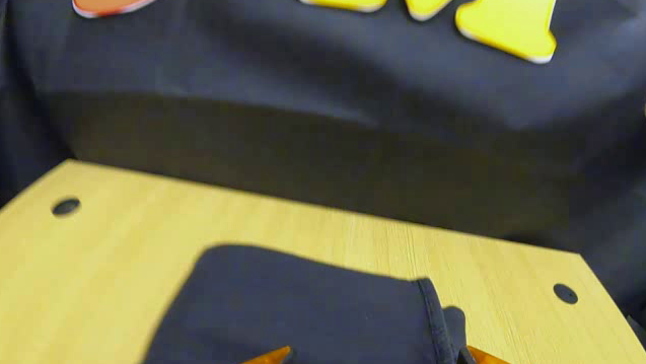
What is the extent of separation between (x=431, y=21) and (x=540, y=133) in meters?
0.245

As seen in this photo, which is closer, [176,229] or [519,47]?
[519,47]

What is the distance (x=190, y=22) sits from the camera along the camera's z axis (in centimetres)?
38.4

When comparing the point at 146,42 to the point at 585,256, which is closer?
the point at 146,42

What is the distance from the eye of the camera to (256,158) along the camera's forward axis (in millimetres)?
486

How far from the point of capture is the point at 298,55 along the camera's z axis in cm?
40.1

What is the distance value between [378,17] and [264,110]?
0.207 meters

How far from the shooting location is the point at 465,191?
1.569 ft

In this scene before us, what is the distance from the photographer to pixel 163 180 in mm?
556

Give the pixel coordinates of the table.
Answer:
[46,303]

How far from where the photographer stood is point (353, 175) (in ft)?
1.598

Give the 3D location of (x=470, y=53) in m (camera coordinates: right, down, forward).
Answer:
(0.182, -0.203, 0.370)

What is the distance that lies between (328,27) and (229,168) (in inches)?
10.82

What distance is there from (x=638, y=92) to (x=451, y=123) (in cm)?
35.4

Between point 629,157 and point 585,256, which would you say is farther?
point 585,256

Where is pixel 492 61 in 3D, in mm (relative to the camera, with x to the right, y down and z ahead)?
(215, -196, 370)

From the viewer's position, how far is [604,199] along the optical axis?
1.454 feet

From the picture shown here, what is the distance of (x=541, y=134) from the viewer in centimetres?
40.4
